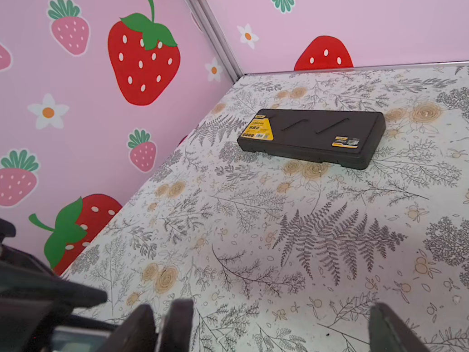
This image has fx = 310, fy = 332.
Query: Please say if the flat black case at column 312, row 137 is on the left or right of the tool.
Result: right
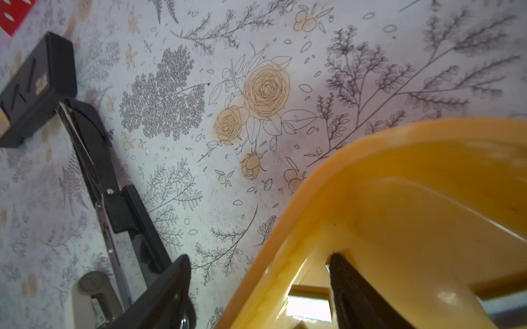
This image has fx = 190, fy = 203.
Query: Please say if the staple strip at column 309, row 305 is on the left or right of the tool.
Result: right
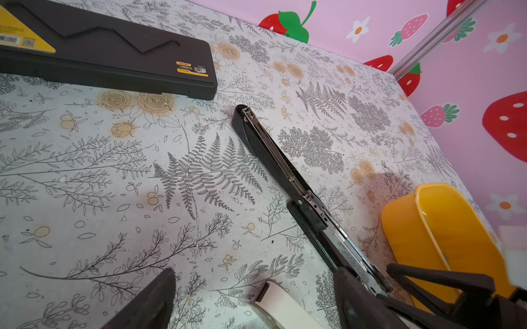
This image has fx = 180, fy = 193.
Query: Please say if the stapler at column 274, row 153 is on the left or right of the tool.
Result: right
